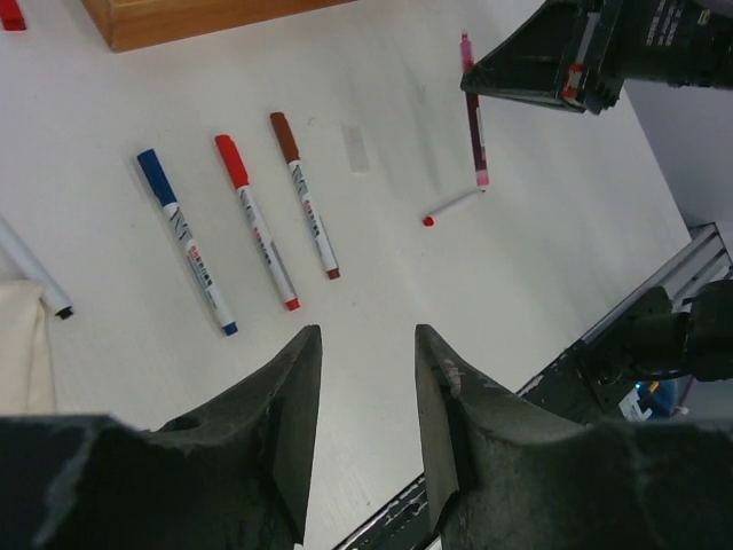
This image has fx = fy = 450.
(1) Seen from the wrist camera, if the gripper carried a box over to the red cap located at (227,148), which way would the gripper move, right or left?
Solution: Left
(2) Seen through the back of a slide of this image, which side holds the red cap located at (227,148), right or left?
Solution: Right
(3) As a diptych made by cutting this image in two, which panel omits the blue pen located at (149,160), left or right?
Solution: Right
